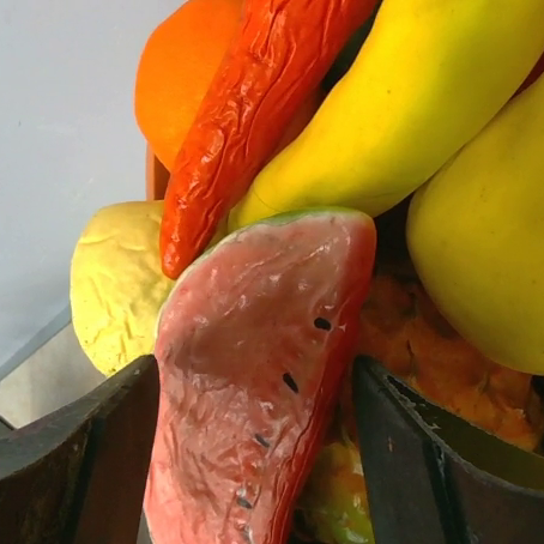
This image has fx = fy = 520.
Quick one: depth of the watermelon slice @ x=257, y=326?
4.9 in
